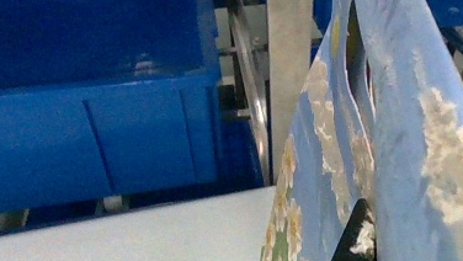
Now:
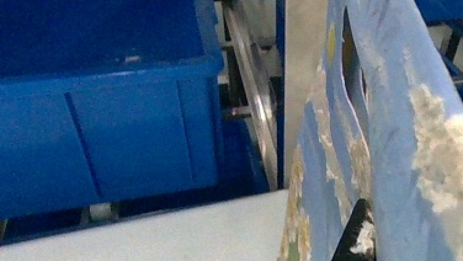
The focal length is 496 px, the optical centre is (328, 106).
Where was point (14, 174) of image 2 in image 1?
[38, 170]
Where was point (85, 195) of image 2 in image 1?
[99, 188]
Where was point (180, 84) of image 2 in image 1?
[182, 93]
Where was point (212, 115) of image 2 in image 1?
[211, 119]
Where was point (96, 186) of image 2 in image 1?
[109, 181]
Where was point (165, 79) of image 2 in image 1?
[169, 88]
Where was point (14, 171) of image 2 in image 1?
[38, 168]
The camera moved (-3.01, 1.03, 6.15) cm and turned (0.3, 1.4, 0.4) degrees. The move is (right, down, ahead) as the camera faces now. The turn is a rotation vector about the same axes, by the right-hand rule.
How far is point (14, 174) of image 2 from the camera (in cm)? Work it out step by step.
In image 1: (38, 170)
Lens distortion: small
Without the rotation = (38, 170) rotated by (-0.3, -1.4, -0.4) degrees = (22, 176)
Shift in x = 22 − 14 = 8 px, too small to triangulate
Depth ≈ 47.2 cm
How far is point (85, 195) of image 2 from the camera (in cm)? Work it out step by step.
In image 1: (99, 188)
Lens distortion: small
Without the rotation = (99, 188) rotated by (-0.3, -1.4, -0.4) degrees = (85, 193)
Shift in y = 193 − 195 = -2 px, too small to triangulate
Depth ≈ 50.7 cm
